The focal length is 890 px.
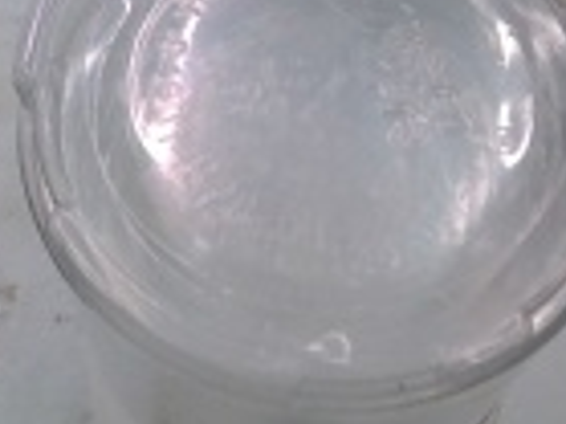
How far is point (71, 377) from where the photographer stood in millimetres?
243

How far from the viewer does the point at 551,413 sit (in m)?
0.24

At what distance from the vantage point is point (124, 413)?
0.24 meters

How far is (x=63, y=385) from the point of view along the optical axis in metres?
0.24

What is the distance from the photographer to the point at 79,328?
247mm
